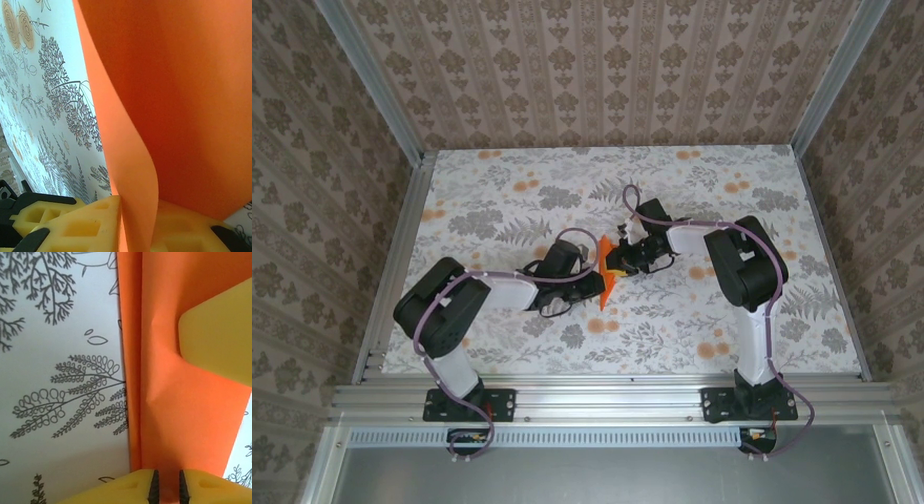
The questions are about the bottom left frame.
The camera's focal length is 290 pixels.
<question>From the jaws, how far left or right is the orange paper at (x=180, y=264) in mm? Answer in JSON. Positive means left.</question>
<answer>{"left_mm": -3}</answer>
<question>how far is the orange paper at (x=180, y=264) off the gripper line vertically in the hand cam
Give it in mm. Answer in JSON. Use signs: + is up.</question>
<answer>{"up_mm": 64}</answer>
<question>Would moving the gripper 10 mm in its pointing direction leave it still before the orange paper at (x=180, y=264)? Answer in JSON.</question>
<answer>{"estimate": true}</answer>
